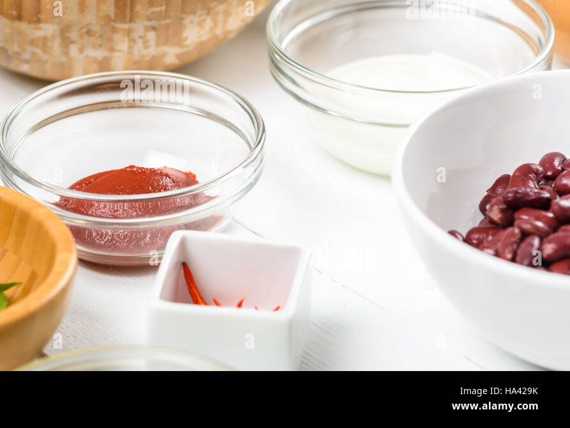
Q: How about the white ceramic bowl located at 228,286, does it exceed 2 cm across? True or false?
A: True.
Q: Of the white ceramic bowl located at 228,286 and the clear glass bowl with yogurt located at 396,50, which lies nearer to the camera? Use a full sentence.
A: Comparing the white ceramic bowl located at 228,286 with the clear glass bowl with yogurt located at 396,50, the nearer to the camera is the white ceramic bowl.
